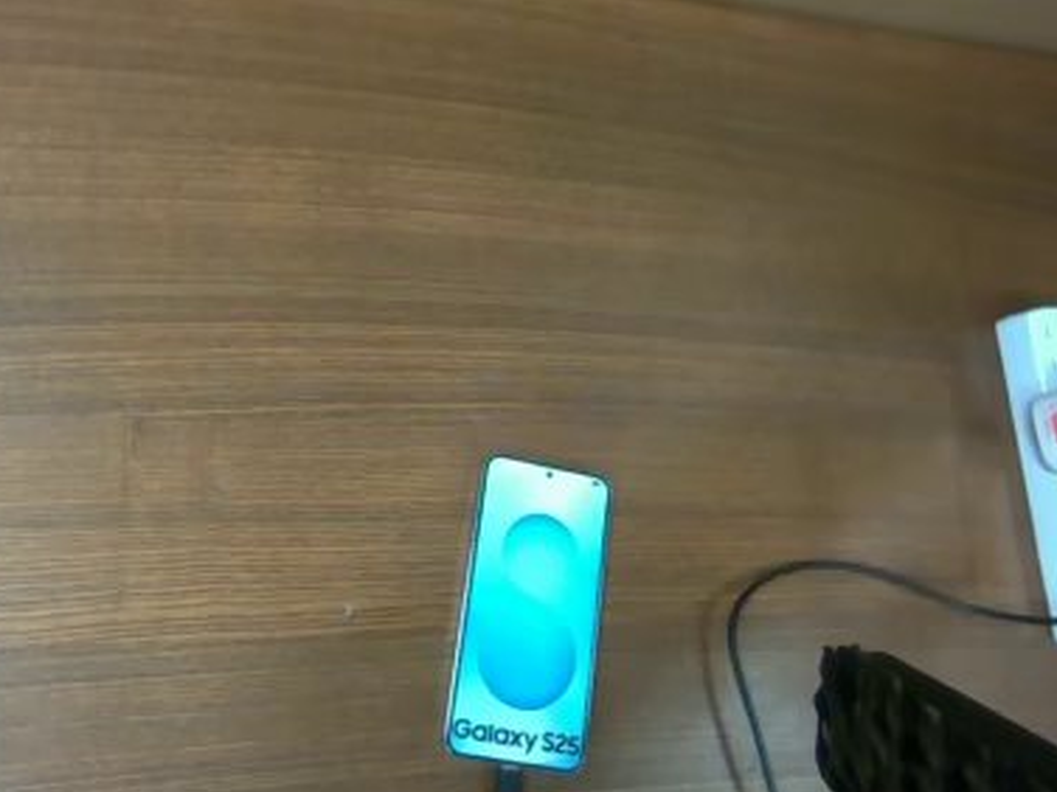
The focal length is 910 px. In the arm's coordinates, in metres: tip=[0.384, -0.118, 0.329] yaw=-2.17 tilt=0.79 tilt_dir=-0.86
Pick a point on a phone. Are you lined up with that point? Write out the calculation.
Phone: at (527, 652)
Where the gripper would land if it went straight down: (219, 657)
Gap right in the picture ≈ 0.147 m
Gap up in the picture ≈ 0.003 m
Picture right, in the arm's axes = (cos(yaw), sin(yaw)) = (cos(-2.17), sin(-2.17)) = (-0.564, -0.826)
Picture up, in the arm's axes = (-sin(yaw), cos(yaw)) = (0.826, -0.564)
Move = gap right × picture right + gap up × picture up = 0.147 × (-0.564, -0.826) + 0.003 × (0.826, -0.564) = (-0.080, -0.123) m
New position = tip + move = (0.384, -0.118) + (-0.080, -0.123) = (0.304, -0.241) m
Length of the move = √((-0.080)² + (-0.123)²) = 0.147 m
Lined up (within 0.02 m)? 0.147 ≥ 0.02, so no
